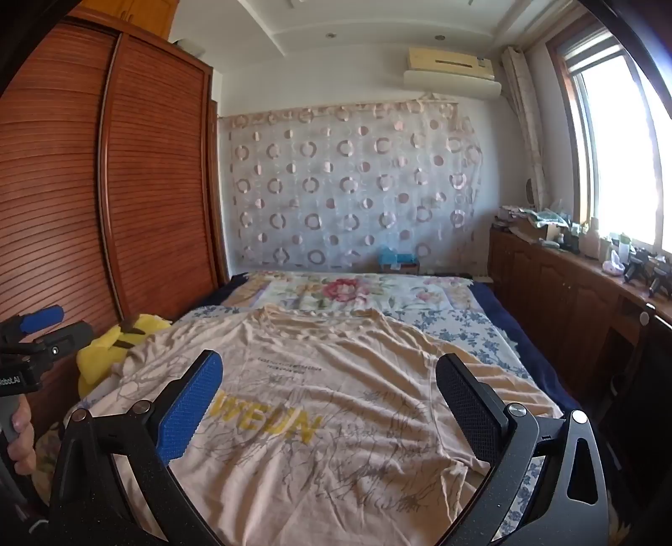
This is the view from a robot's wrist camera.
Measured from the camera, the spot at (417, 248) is 208.9 cm away.
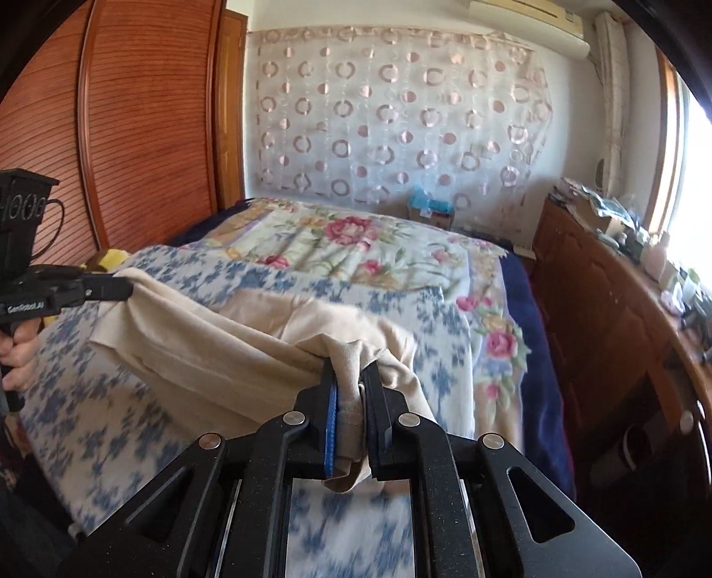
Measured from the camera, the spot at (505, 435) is 45.6 cm away.
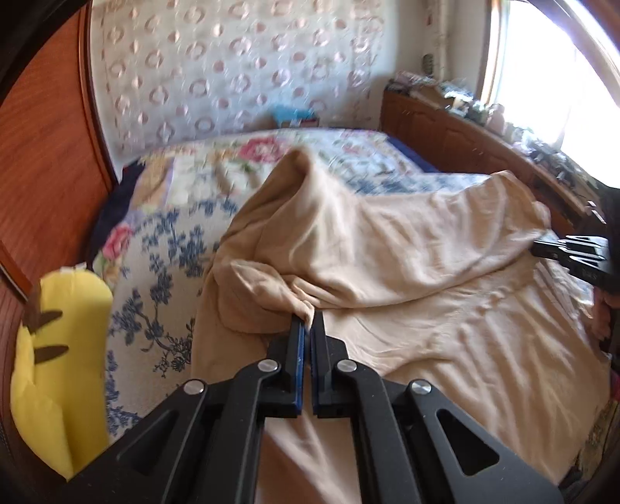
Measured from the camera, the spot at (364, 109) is 176.9 cm away.
